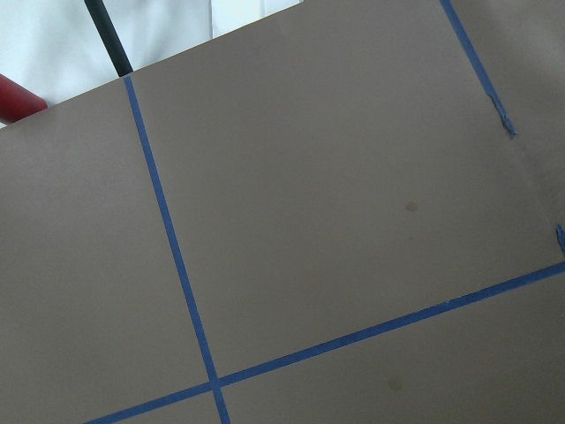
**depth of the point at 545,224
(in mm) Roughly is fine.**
The point at 545,224 sits about 432 millimetres away.

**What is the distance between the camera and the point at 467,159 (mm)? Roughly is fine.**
Close to 455 millimetres.

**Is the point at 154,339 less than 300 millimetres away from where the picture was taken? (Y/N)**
N

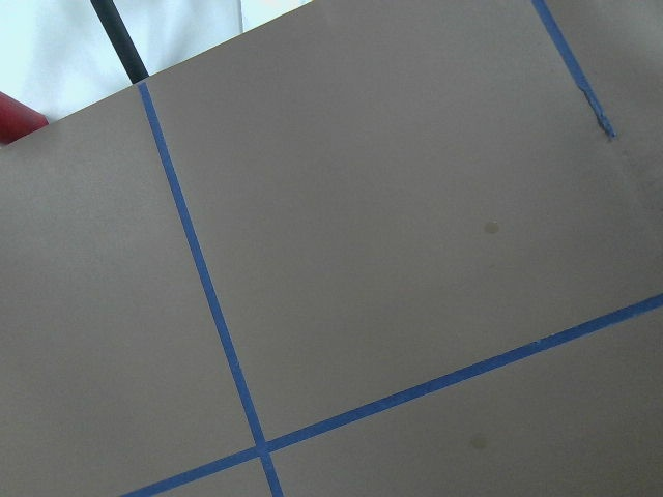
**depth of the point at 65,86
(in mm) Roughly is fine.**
The point at 65,86 sits about 651 millimetres away.

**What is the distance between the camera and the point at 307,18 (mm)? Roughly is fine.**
Close to 502 millimetres.

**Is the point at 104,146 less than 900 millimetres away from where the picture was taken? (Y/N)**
Y

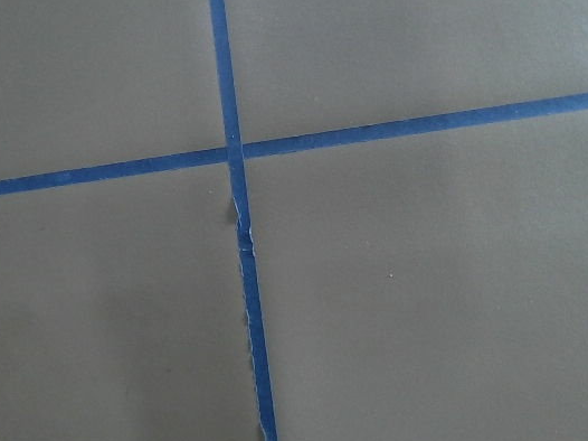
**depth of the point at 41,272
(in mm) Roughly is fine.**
The point at 41,272 sits about 351 millimetres away.

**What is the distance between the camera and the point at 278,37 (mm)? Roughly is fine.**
Close to 346 millimetres.

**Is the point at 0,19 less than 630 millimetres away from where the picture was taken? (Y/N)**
Y

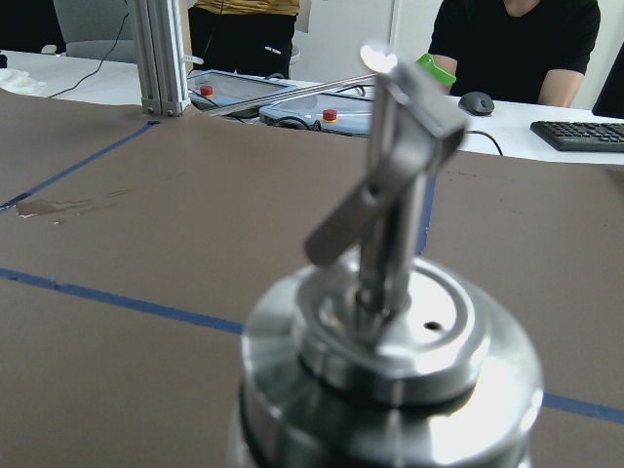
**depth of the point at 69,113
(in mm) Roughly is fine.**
The point at 69,113 sits about 689 millimetres away.

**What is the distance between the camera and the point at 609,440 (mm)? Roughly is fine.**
Close to 247 millimetres.

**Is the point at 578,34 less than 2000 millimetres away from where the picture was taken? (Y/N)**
Y

